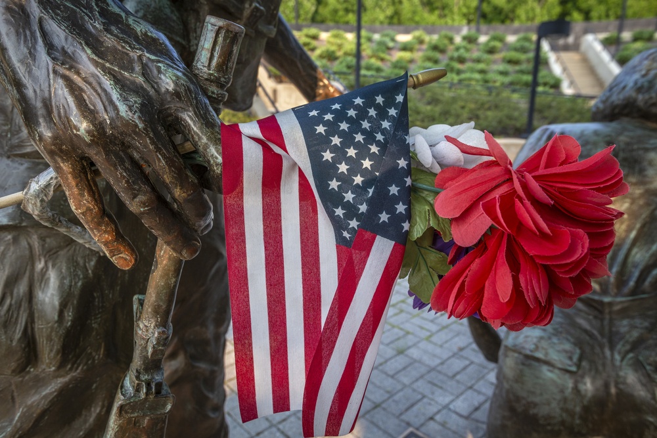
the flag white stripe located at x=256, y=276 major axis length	0.261m.
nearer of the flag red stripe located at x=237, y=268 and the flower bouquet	The flower bouquet.
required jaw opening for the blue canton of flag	0.090m.
